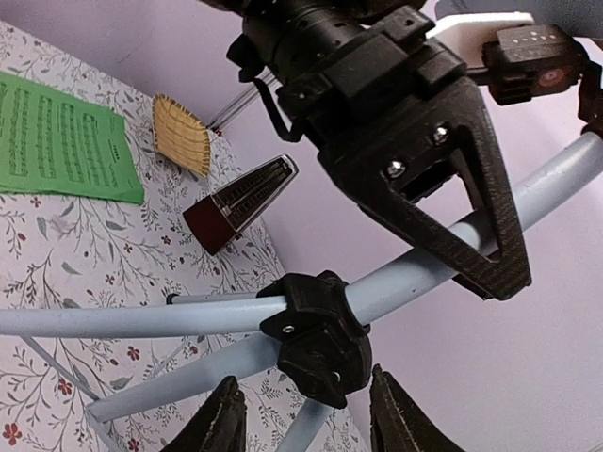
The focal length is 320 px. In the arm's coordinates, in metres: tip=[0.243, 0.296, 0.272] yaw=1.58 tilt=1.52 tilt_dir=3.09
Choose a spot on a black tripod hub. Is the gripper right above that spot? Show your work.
Black tripod hub: pixel (320, 334)
Where the gripper would land: below the picture
Gap right in the picture ≈ 0.003 m
Gap up in the picture ≈ 0.023 m
Picture right, in the arm's axes = (cos(yaw), sin(yaw)) = (cos(1.58), sin(1.58)) = (-0.009, 1.000)
Picture up, in the arm's axes = (-sin(yaw), cos(yaw)) = (-1.000, -0.009)
Move = gap right × picture right + gap up × picture up = 0.003 × (-0.009, 1.000) + 0.023 × (-1.000, -0.009) = (-0.023, 0.003) m
Target = tip + move = (0.243, 0.296) + (-0.023, 0.003) = (0.220, 0.299) m
Length of the move = √((-0.023)² + 0.003²) = 0.023 m
Lined up (within 0.02 m)? 0.023 ≥ 0.02, so no
